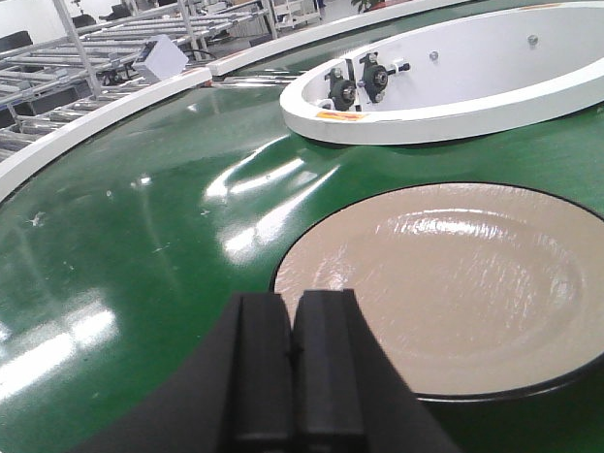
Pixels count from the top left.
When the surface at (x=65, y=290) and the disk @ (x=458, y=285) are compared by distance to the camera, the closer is the disk @ (x=458, y=285).
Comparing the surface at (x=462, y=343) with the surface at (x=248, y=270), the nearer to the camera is the surface at (x=462, y=343).
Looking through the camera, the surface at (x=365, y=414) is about 80 millimeters away.
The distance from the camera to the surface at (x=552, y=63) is 934 millimeters.
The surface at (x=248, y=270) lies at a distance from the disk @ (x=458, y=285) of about 191 millimeters.
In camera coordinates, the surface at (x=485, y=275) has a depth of 319 millimeters.
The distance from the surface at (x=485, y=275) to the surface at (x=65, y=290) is 400 millimeters.
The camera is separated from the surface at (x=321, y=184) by 557 millimeters.
